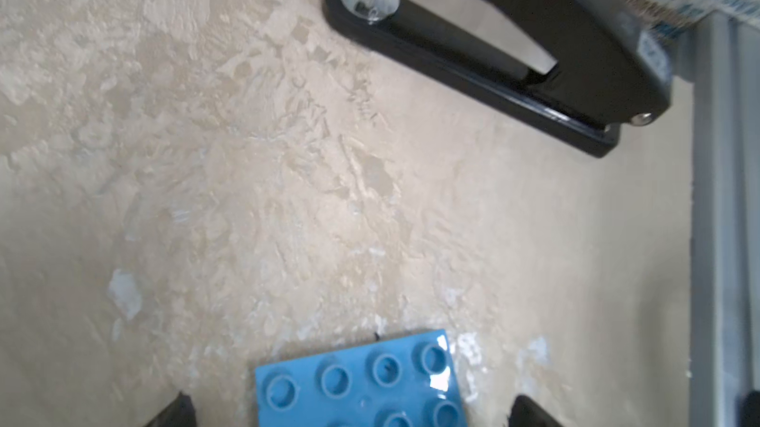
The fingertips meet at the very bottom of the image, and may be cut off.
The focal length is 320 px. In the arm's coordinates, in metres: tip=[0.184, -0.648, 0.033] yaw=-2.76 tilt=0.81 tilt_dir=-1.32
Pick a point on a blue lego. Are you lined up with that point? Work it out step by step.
Blue lego: pixel (360, 408)
Going straight down, the gripper lands at: (346, 408)
Offset right in the image ≈ 0.004 m
Offset up in the image ≈ -0.001 m
Image right, in the arm's axes = (cos(yaw), sin(yaw)) = (cos(-2.76), sin(-2.76)) = (-0.928, -0.372)
Image up, in the arm's axes = (-sin(yaw), cos(yaw)) = (0.372, -0.928)
Move = offset right × image right + offset up × image up = 0.004 × (-0.928, -0.372) + (-0.001) × (0.372, -0.928) = (-0.004, -0.001) m
New position = tip + move = (0.184, -0.648) + (-0.004, -0.001) = (0.180, -0.649) m
Distance to move = √((-0.004)² + (-0.001)²) = 0.004 m
Lined up (within 0.02 m)? 0.004 < 0.02, so yes
